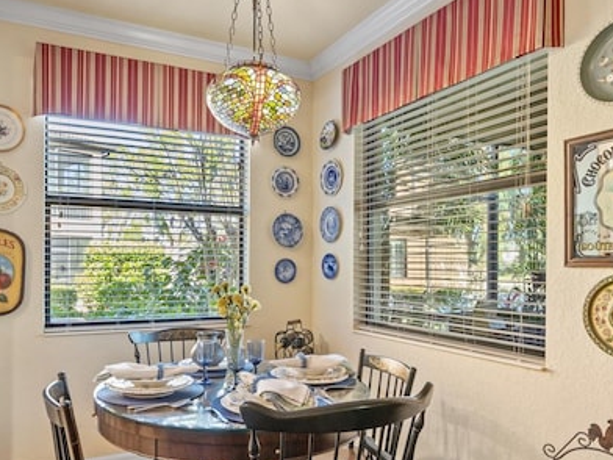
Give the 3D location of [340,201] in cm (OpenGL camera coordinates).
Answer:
(22, 19, -355)

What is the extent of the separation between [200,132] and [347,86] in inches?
41.0

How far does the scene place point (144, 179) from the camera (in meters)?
3.30

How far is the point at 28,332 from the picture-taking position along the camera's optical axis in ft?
9.28

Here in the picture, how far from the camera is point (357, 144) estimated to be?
3.44m

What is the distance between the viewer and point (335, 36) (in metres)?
3.44

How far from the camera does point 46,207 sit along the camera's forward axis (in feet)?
9.70

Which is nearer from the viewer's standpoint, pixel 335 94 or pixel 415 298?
pixel 415 298

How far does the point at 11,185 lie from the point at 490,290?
2.70 meters

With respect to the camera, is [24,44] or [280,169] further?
[280,169]

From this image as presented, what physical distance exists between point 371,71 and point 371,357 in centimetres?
182

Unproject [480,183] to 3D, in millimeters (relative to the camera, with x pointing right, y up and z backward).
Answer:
(857, 222, -2608)

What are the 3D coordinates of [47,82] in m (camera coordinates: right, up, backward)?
(-1.55, 0.88, -2.93)

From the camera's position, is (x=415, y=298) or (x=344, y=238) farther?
(x=344, y=238)

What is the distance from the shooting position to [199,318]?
338 cm

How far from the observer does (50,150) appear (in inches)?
119

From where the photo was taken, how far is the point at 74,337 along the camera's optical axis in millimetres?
2960

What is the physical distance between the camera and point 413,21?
3005mm

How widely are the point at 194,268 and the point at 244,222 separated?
50cm

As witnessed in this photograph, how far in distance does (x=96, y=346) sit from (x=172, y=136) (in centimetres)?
149

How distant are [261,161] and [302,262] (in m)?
0.81
